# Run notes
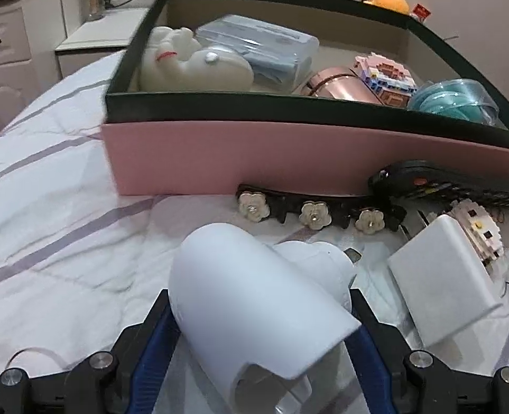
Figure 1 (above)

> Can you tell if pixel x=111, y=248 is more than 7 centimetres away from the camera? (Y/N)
Y
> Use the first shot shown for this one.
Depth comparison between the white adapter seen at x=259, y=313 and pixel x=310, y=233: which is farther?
Pixel x=310, y=233
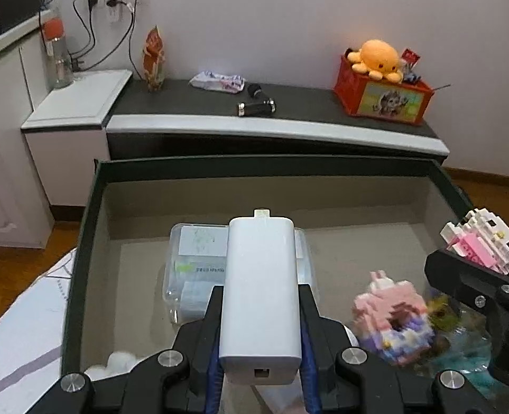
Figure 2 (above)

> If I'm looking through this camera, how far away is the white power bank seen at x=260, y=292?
9.1 centimetres
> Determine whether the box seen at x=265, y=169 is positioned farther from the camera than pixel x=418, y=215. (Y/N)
N
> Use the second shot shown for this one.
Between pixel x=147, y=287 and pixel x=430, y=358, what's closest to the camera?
Pixel x=430, y=358
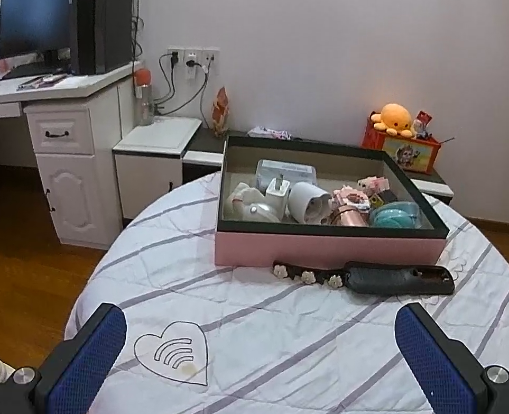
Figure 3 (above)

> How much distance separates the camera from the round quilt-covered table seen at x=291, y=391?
23.1 centimetres
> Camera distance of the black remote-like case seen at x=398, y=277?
33.3 centimetres
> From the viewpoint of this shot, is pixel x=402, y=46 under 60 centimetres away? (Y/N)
N
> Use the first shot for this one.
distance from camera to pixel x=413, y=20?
30.0 centimetres
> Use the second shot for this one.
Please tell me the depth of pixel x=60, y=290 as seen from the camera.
19.4 centimetres
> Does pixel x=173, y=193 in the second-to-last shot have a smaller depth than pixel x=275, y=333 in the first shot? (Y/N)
N
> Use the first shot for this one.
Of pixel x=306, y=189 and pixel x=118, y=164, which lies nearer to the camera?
Pixel x=118, y=164
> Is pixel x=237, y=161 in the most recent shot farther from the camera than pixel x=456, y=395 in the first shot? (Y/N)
Y
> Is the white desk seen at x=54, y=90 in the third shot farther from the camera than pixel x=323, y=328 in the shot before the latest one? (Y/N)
Y
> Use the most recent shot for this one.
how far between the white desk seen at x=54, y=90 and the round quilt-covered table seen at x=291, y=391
115.4 centimetres
